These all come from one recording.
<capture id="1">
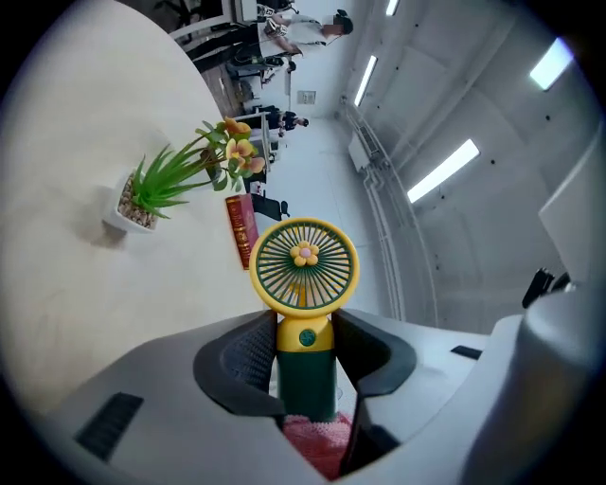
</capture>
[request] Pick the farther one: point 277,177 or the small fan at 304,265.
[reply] point 277,177
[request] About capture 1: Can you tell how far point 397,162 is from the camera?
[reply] 2.66 metres
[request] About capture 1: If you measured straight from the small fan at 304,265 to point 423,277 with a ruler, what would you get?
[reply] 3.64 metres
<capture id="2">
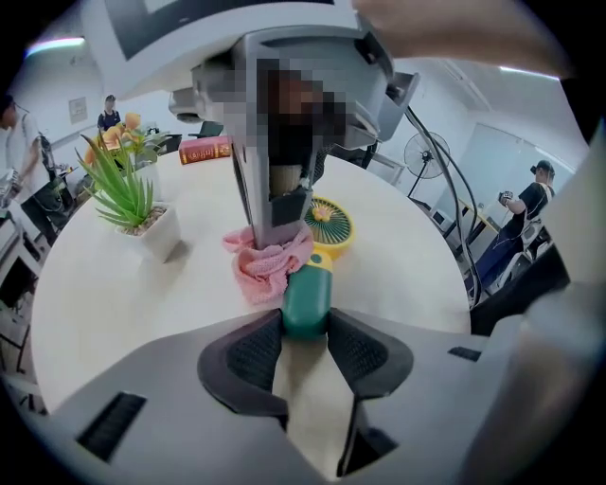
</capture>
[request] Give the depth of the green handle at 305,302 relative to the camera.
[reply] 0.10 metres
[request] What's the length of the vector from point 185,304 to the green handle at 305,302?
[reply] 0.11 metres
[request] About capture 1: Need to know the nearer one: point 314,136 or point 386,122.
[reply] point 386,122
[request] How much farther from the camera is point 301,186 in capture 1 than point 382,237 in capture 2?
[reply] 2.97 metres
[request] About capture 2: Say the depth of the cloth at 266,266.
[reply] 0.10 metres
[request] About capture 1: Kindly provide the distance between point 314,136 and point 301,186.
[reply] 1.85 metres
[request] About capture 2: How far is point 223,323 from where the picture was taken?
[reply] 0.07 metres
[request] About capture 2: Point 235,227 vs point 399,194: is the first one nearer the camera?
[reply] yes
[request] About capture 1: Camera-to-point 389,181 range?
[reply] 2.87 metres
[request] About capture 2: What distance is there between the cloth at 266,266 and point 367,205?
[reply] 0.28 metres
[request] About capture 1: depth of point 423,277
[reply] 2.52 metres
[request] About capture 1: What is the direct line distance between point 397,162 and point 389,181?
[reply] 0.47 metres
